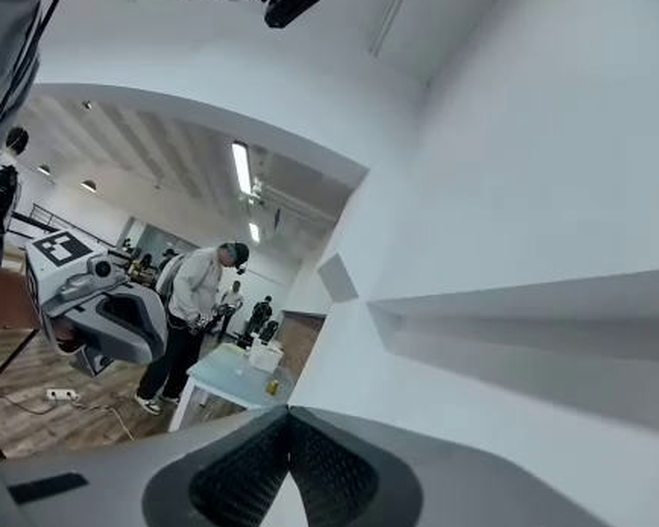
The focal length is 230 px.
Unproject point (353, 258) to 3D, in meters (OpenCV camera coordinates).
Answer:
(0.097, -0.020, 0.952)

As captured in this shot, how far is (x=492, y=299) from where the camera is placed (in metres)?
0.417

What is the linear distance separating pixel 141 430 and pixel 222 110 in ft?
7.198

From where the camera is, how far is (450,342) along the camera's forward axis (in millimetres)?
609

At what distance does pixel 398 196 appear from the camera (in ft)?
3.595

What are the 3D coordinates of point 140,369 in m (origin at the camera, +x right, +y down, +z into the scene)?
(-2.082, 1.132, 1.804)

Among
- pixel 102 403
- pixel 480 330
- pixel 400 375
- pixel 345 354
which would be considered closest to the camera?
pixel 480 330

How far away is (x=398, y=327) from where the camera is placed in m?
0.901

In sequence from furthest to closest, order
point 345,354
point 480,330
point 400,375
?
point 345,354 > point 400,375 > point 480,330

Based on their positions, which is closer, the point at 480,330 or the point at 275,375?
the point at 480,330

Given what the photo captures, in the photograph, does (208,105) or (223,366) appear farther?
(223,366)

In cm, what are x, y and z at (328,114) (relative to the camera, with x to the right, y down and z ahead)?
(1.9, -79.1, 114.9)

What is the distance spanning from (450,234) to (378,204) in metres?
0.499

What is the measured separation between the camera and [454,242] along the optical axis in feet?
1.835

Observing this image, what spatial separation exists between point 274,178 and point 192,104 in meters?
2.129

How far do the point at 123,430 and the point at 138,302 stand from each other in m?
1.811

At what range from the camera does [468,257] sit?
485 mm

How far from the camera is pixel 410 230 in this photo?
2.839ft

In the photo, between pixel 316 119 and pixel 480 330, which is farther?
pixel 316 119

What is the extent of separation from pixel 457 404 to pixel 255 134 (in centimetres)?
141.4

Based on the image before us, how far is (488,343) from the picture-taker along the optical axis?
491 mm

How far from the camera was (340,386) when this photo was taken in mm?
828

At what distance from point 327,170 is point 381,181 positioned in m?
0.337
